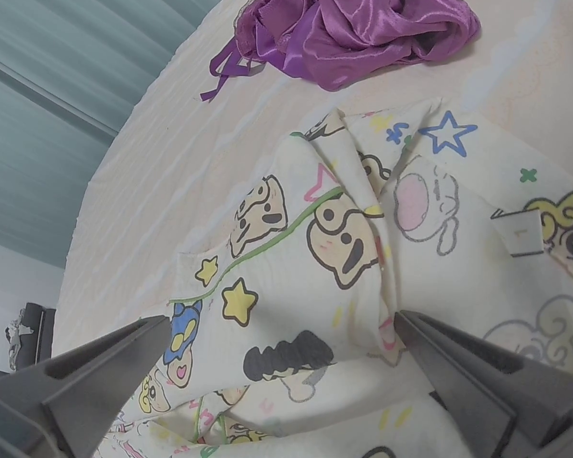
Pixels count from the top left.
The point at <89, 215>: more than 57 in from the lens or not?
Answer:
no
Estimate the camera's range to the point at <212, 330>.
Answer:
5.2 in
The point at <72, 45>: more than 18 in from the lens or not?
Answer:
yes
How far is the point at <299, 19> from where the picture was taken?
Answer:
6.4 in
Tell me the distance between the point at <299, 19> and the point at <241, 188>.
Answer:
6.0 in
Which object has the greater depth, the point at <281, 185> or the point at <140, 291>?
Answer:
the point at <140, 291>
